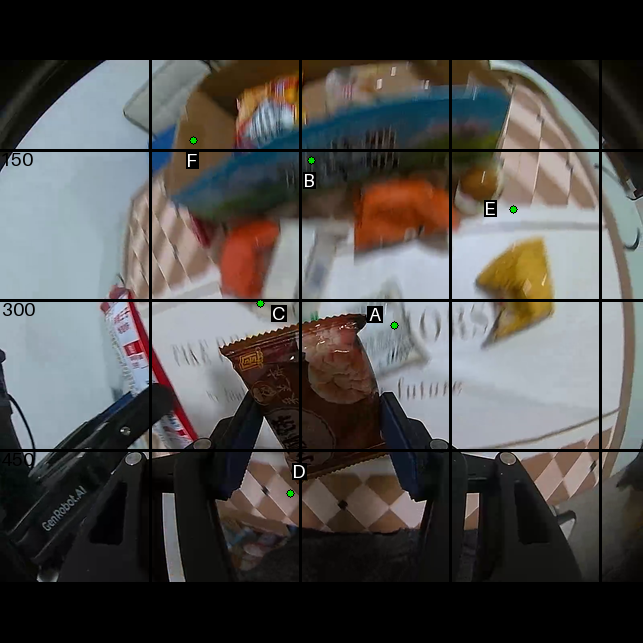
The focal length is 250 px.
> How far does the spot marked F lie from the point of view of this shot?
around 0.230 m
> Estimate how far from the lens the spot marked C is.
around 0.278 m
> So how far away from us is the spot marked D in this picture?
around 0.271 m
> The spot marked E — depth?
around 0.170 m
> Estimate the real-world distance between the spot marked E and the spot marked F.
around 0.399 m
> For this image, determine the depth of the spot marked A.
around 0.225 m
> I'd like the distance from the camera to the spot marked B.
around 0.189 m
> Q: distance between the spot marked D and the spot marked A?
around 0.244 m
